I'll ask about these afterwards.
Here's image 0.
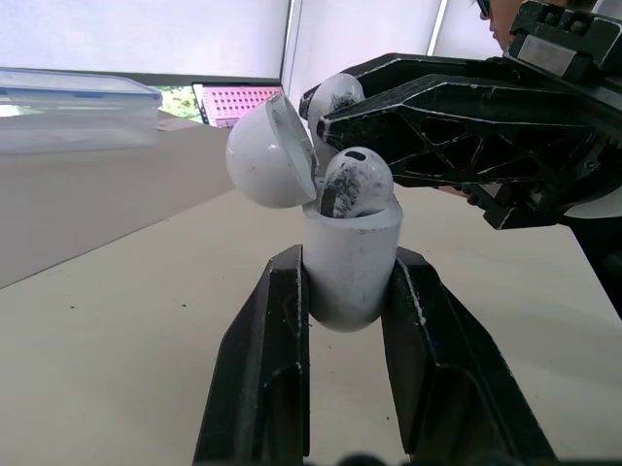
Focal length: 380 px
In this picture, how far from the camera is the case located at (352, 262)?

73 mm.

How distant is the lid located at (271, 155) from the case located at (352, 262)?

25 mm.

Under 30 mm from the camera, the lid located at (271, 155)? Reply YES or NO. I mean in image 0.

NO.

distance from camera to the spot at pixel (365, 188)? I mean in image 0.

72 mm.

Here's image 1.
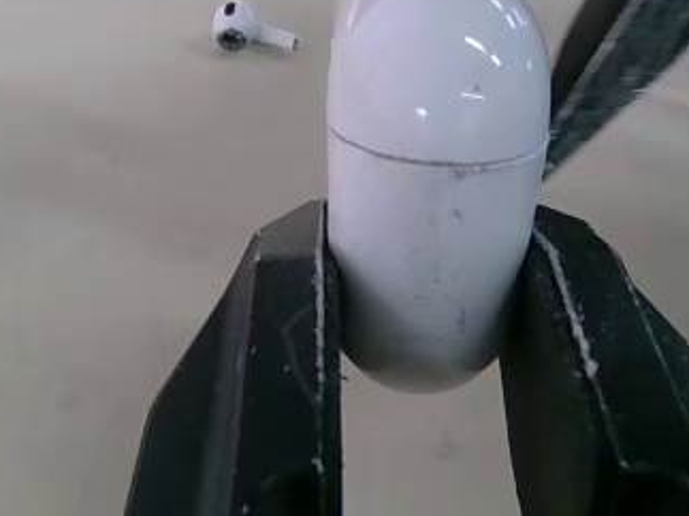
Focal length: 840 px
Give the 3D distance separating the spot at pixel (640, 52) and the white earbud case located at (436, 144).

38 mm.

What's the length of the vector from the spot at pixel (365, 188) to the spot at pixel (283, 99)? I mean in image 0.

26 mm.

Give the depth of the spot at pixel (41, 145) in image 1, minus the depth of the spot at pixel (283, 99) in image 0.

133 mm.

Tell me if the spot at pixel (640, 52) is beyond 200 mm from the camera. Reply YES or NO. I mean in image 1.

NO.

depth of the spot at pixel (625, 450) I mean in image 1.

62 mm.

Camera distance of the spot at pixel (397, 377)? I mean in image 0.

72 mm.

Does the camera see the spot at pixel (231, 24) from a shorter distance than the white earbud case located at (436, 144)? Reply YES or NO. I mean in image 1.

NO.

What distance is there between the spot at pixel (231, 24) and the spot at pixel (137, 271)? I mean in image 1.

119 mm.

